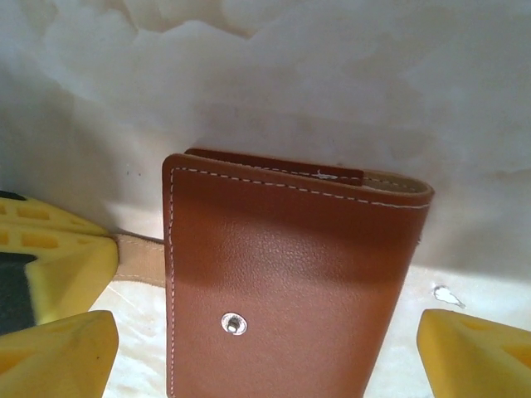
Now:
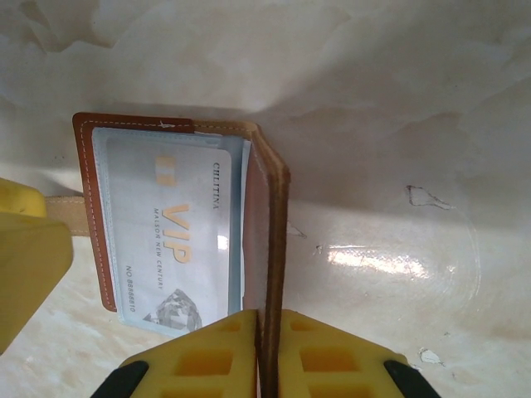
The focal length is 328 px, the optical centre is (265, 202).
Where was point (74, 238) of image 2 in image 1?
[139, 271]
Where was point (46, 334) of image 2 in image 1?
hidden
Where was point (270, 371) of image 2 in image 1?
on the gripper
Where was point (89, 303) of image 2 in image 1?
[145, 340]
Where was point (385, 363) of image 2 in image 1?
on the gripper
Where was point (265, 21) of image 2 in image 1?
[509, 38]
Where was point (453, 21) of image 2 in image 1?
out of view
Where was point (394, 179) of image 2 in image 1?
out of view
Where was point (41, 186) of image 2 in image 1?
[99, 204]
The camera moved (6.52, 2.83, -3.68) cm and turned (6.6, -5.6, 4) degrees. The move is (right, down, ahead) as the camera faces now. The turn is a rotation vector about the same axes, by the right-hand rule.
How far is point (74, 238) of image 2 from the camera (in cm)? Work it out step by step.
In image 1: (139, 271)
Lens distortion: small
Without the rotation = (139, 271) rotated by (-6.6, 5.6, -4) degrees = (178, 316)
Shift in x = 178 - 74 = 104 px
Pixels from centre = 178 - 265 = -87 px
Depth = (focal length · move right - pixels from centre · move ahead) / shift = (328 · 6.52 - (-87) · (-3.68)) / 104 = (2138.56 - 320.16) / 104 = 1818.4 / 104 = 17.5 cm
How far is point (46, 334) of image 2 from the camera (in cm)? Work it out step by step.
In image 1: hidden, so can't triangulate
Depth by eye ≈ 20.7 cm
